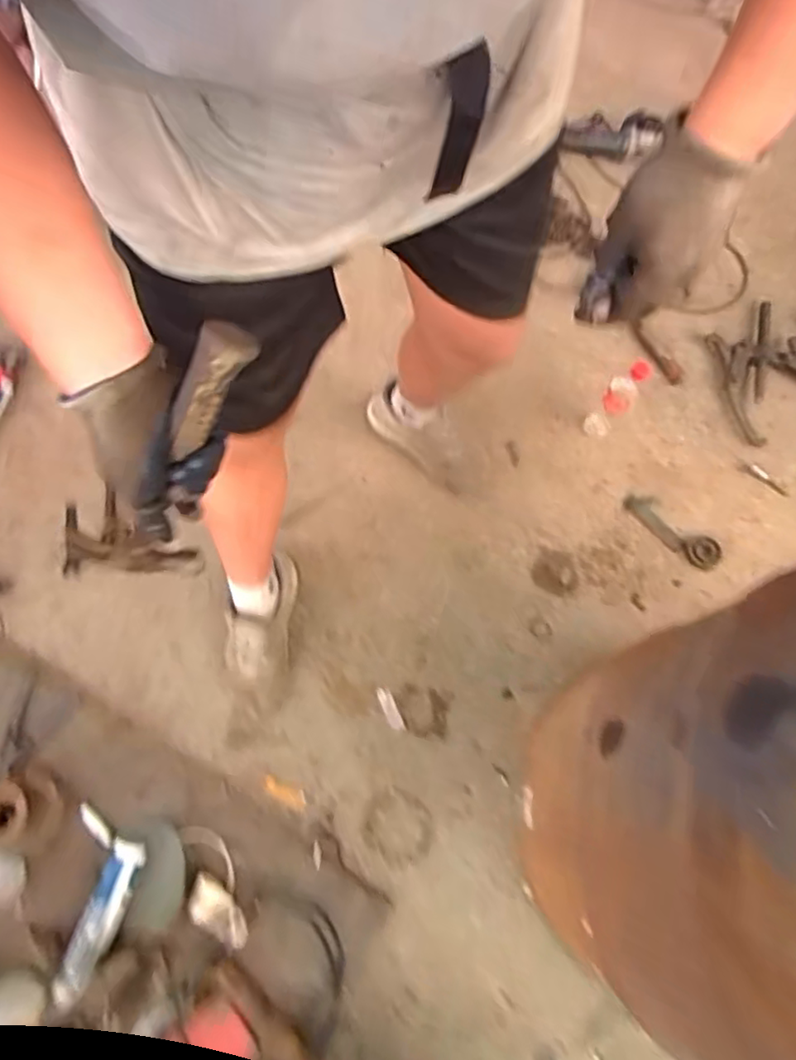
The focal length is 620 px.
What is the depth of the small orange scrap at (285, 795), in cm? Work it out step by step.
Endpoints: (263, 783), (307, 805)
Real span ≈ 8.4 cm
Span in the image = √((307 - 263)² + (805 - 783)²) = 49 px
Distance = focal length × real span / span in the image = 620 × 8.4 / 49 = 106.3 cm
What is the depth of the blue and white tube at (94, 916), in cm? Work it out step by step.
Endpoints: (136, 843), (58, 1013)
Real span ≈ 28.8 cm
Span in the image = √((136 - 58)² + (1013 - 843)²) = 187 px
Distance = focal length × real span / span in the image = 620 × 28.8 / 187 = 95.5 cm
